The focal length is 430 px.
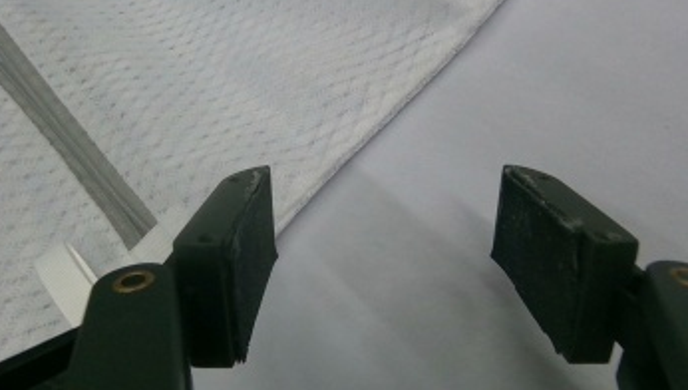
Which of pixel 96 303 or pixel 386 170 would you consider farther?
pixel 386 170

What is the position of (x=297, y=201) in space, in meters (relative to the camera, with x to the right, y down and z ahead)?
(-0.014, 0.002, 0.133)

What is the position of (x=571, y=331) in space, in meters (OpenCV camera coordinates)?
(0.039, 0.024, 0.073)

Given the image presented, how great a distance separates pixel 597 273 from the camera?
68 mm

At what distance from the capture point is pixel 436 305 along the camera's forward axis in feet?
0.373

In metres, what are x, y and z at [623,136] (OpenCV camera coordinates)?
(0.082, -0.017, 0.123)

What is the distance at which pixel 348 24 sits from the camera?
0.162 m

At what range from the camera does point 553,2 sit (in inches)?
5.85

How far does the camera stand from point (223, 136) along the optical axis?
152 mm

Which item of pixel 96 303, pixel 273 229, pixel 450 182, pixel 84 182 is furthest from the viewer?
pixel 84 182

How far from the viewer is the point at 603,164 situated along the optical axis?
120 millimetres

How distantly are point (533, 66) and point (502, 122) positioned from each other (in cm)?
2.5

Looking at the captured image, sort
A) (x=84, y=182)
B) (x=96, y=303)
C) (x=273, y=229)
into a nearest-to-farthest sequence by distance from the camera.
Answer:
1. (x=96, y=303)
2. (x=273, y=229)
3. (x=84, y=182)

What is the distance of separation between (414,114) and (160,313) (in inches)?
4.02

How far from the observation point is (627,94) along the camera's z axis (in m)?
0.128

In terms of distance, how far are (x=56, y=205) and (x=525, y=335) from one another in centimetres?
15.6

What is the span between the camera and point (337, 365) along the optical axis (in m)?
0.113

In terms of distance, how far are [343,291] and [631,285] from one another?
71 millimetres

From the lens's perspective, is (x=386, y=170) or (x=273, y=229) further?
(x=386, y=170)

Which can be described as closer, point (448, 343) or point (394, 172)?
point (448, 343)

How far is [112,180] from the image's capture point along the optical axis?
0.153m

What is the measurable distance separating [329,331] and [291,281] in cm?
1.8

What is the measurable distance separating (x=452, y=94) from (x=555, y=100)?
0.032 m
